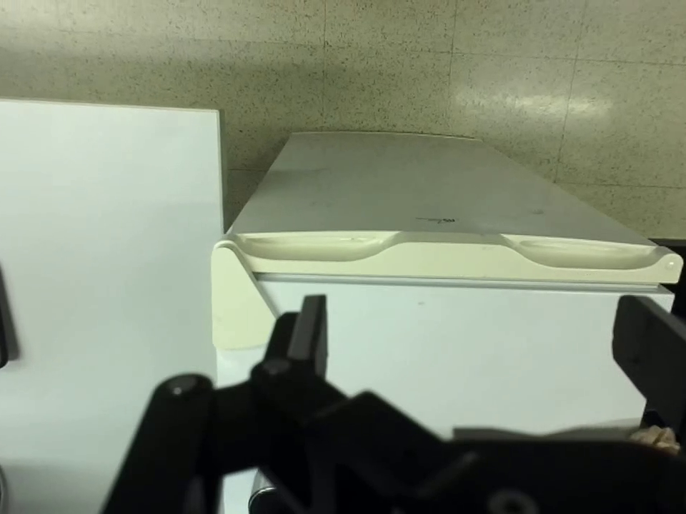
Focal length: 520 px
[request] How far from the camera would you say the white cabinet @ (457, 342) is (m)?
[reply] 0.555m
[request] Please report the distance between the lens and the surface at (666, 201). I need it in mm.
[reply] 1265mm
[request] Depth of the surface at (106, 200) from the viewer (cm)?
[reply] 67.6cm
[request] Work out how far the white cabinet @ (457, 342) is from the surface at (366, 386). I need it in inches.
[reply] 4.4in
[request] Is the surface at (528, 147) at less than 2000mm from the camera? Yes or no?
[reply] yes
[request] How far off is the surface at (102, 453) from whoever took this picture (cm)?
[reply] 80.8cm
